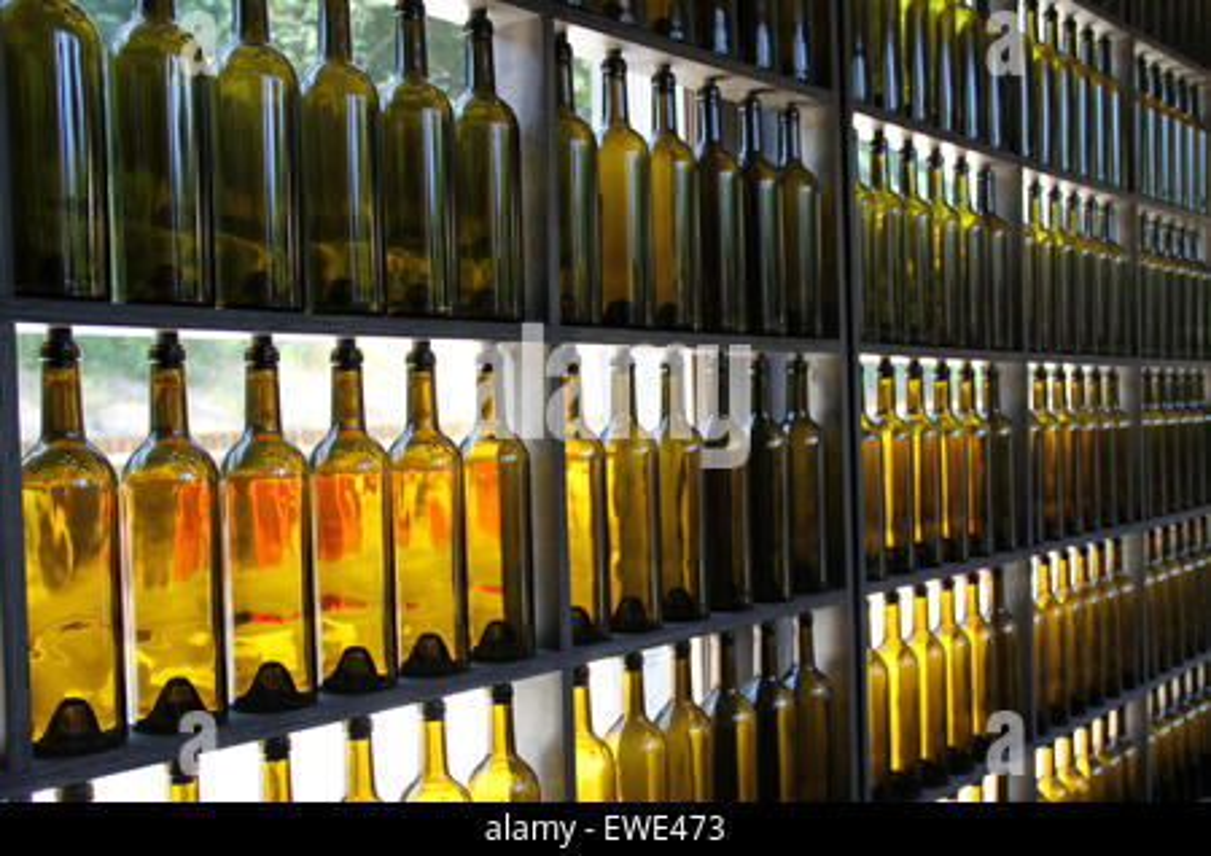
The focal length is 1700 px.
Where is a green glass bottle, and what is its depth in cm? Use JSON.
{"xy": [488, 187], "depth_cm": 163.4}
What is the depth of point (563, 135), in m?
1.73
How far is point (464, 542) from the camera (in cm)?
159.4
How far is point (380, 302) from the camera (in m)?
1.54
